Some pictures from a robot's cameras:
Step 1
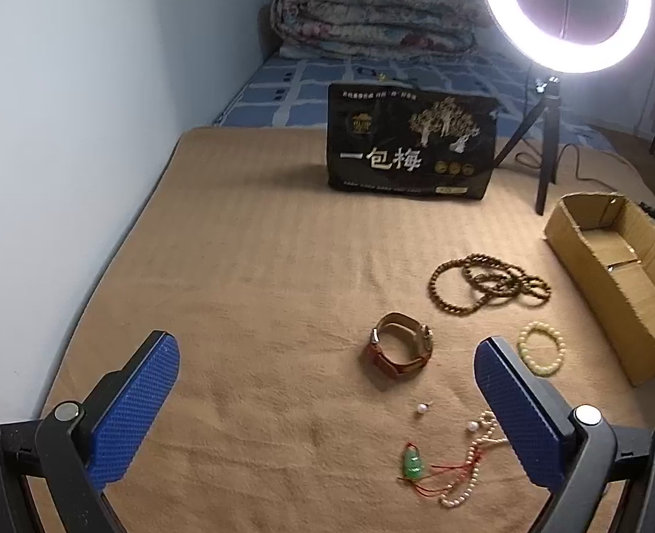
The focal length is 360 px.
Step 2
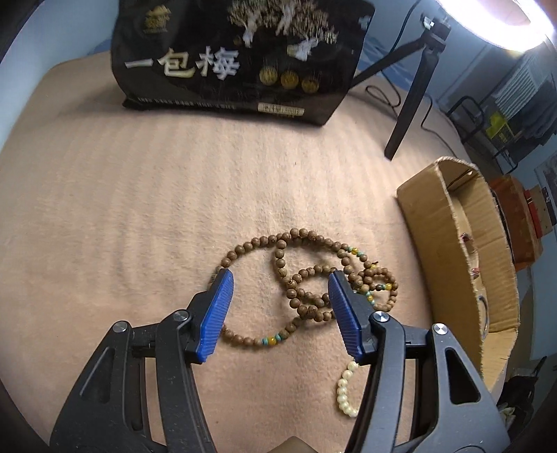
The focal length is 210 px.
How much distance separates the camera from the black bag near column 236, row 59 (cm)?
about 14.9 centimetres
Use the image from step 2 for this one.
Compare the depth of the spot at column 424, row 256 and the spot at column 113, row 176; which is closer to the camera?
the spot at column 113, row 176
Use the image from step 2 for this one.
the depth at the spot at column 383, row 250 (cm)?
about 17.7 centimetres
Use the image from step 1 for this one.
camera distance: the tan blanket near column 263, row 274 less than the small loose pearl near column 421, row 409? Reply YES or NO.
NO
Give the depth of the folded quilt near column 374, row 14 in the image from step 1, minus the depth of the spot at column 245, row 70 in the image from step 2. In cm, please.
78.8 centimetres
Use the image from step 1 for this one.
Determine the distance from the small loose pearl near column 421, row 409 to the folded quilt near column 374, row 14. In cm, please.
about 114.1 centimetres
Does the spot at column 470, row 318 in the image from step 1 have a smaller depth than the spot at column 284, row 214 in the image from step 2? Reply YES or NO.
NO
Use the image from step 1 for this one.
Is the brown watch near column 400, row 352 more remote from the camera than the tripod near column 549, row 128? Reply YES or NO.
NO
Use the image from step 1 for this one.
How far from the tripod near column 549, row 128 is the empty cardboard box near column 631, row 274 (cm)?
about 24.5 centimetres
